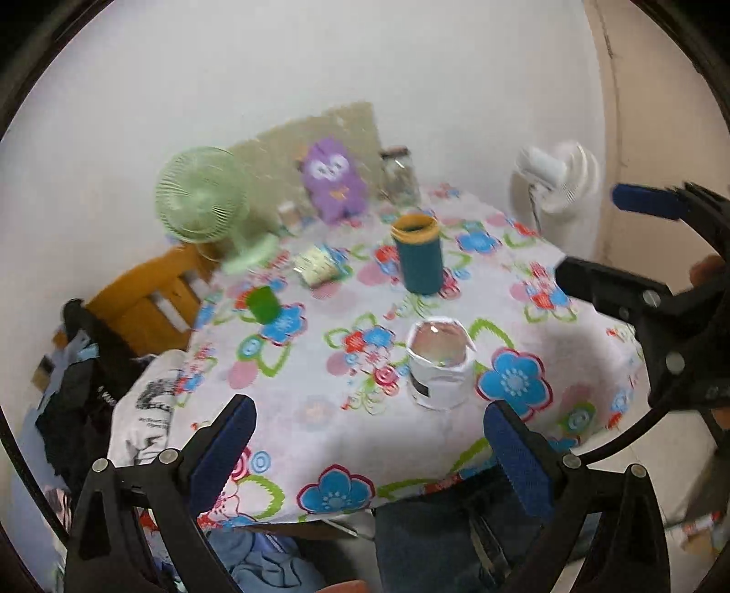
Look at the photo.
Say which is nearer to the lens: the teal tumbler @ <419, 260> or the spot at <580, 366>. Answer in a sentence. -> Of the teal tumbler @ <419, 260> and the spot at <580, 366>, the camera is closer to the spot at <580, 366>.
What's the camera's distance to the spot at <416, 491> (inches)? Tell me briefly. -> The spot at <416, 491> is at a depth of 9.1 inches.
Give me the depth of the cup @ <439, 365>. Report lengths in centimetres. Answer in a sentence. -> From where the picture was taken, the cup @ <439, 365> is about 22.9 centimetres away.
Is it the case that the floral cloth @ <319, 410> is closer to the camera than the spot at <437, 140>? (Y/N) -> Y
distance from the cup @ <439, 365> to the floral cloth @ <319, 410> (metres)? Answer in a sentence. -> The cup @ <439, 365> and the floral cloth @ <319, 410> sit about 0.157 metres from each other.
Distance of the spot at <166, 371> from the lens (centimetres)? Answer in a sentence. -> In camera coordinates, the spot at <166, 371> has a depth of 60.0 centimetres.
